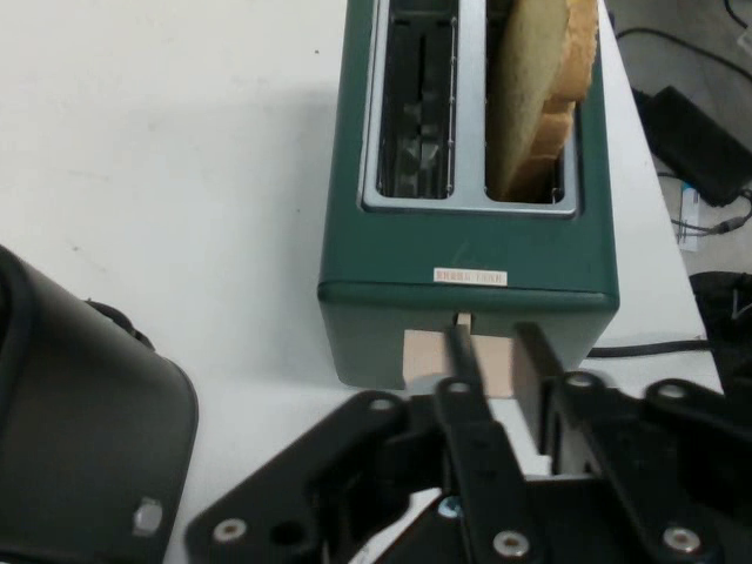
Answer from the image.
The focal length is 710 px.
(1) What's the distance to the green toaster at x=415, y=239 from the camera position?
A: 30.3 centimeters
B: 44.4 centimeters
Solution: A
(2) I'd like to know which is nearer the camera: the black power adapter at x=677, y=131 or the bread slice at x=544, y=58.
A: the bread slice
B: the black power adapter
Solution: A
